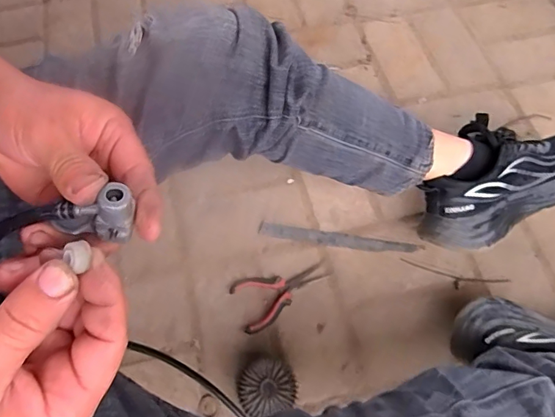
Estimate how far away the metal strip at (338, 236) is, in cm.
66.1
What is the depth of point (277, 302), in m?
0.606
